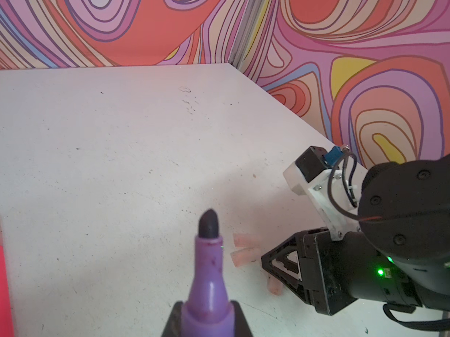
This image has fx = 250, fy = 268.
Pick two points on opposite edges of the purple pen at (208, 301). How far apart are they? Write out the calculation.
Real span ≈ 1.2 cm
Edges: (185, 301), (229, 301)
Span in pixels = 229 − 185 = 44 px
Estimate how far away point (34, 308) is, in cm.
21.5
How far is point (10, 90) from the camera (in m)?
0.398
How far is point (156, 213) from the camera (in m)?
0.324
